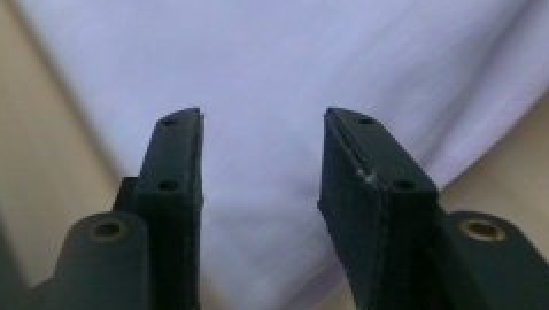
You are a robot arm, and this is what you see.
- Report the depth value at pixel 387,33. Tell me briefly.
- About 0.172 metres from the camera.
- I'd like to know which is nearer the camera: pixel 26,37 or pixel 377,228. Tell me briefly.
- pixel 377,228
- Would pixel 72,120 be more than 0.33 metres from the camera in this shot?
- no
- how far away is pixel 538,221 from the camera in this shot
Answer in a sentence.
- I'd say 0.153 metres.
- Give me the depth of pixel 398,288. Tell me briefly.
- Around 0.078 metres.
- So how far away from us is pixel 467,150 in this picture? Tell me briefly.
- Looks like 0.152 metres.
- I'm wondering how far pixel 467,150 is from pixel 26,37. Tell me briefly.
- Close to 0.196 metres.
